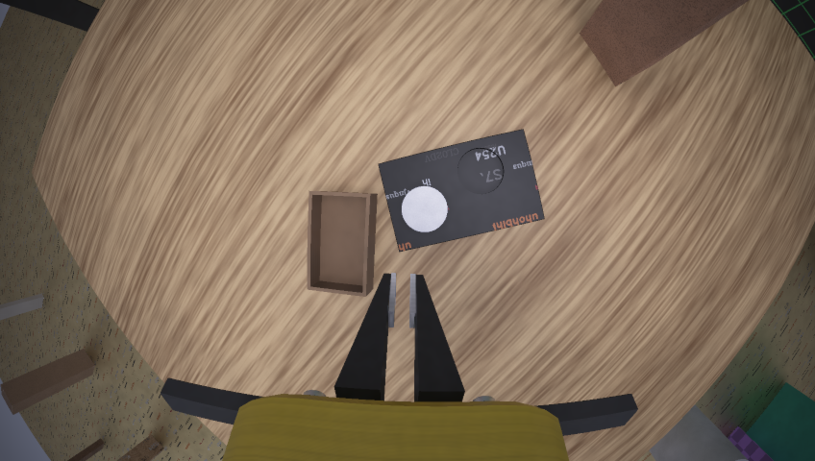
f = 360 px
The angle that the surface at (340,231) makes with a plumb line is 90 deg.
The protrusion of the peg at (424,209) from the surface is 0.008 meters.
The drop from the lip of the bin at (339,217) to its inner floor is 0.018 meters.
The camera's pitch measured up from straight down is 10 deg.
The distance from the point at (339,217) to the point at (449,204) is 0.080 meters.
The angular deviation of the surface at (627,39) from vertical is 0 deg.
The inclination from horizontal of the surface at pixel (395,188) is 0 deg.
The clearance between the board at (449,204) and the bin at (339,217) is 0.007 meters.
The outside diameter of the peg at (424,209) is 0.030 meters.
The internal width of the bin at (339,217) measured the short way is 0.039 meters.
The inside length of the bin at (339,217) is 0.065 meters.
